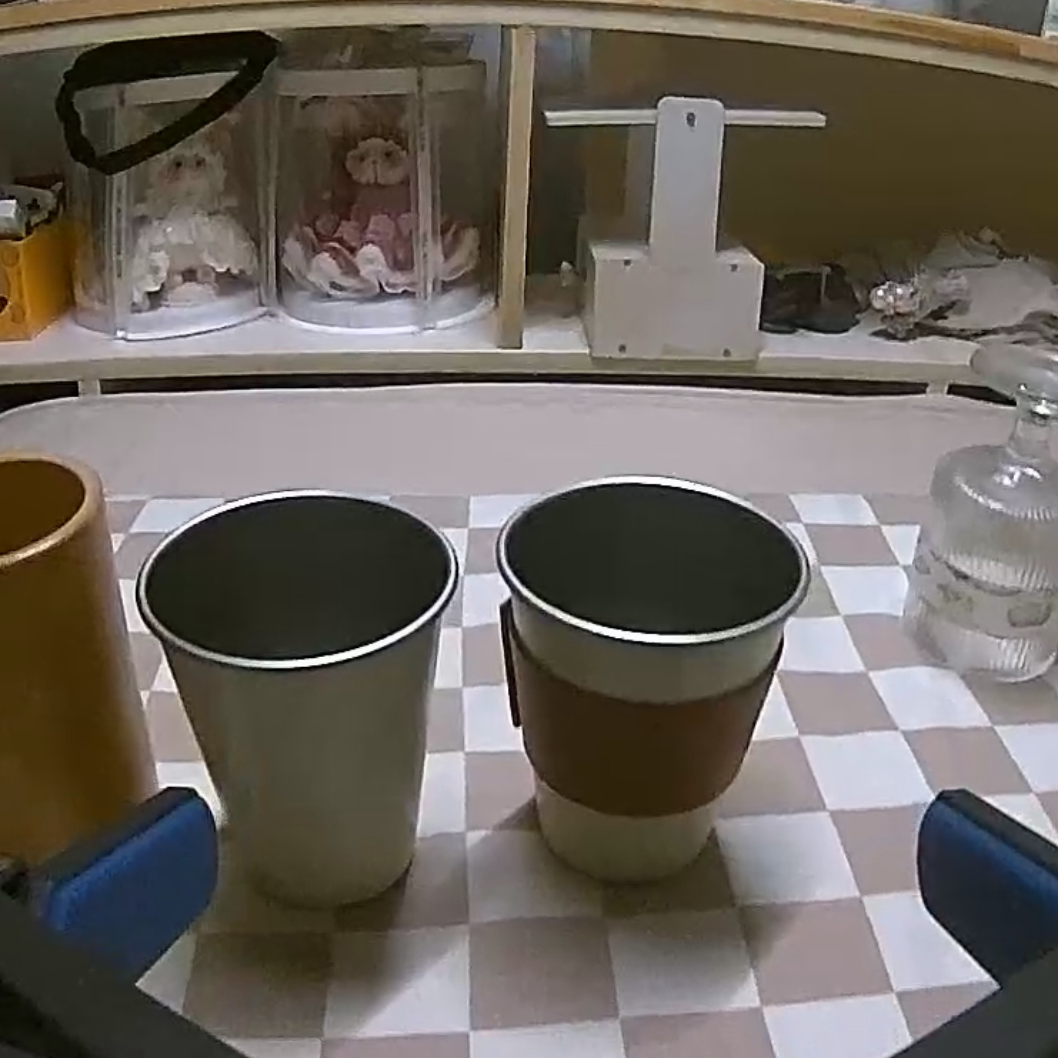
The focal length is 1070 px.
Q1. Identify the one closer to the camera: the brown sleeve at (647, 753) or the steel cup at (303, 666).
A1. The steel cup

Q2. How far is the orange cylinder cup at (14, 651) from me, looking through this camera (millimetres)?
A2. 247 mm

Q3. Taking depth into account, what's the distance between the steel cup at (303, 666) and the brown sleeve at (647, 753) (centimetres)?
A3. 9.6 cm

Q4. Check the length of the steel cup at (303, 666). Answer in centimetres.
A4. 11.8 cm

